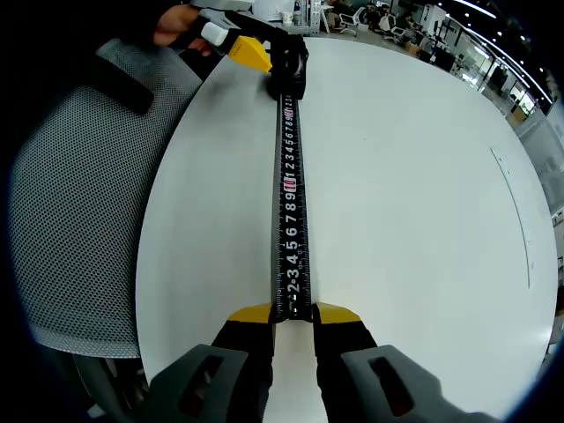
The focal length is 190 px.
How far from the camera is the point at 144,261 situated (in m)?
0.141

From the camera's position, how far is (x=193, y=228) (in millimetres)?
152

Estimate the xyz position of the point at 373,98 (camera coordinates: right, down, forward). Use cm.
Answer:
(12.7, -17.7, 21.8)

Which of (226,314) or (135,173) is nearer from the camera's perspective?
(226,314)

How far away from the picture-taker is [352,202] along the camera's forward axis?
0.155m

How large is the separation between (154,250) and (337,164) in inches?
7.73

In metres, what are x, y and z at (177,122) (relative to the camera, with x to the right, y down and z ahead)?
(-0.179, -0.153, 0.236)

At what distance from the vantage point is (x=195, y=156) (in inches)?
7.28

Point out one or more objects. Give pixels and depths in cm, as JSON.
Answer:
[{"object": "blade", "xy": [291, 176], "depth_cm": 15.4}]

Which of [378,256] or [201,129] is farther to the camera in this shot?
[201,129]

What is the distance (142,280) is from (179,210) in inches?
3.25

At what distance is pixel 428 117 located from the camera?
0.208m

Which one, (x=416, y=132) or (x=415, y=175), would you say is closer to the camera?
(x=415, y=175)

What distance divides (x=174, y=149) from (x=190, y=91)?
0.158 m

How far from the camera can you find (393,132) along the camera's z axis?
189 mm

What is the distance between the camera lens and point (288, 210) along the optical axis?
0.452 feet

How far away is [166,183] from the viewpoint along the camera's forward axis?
17.3 centimetres

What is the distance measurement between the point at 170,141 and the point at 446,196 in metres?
0.348
